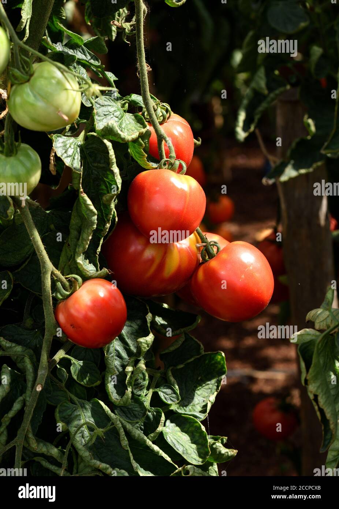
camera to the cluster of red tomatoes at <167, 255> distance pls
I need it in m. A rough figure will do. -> 0.92 meters.
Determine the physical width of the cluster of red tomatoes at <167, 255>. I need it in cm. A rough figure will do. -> 20 centimeters.
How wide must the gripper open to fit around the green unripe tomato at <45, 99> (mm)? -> 63 millimeters.
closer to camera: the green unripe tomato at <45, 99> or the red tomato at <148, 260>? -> The green unripe tomato.
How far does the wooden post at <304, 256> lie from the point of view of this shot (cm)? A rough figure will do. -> 155 centimeters.
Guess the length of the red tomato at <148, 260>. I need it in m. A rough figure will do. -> 0.10 meters.
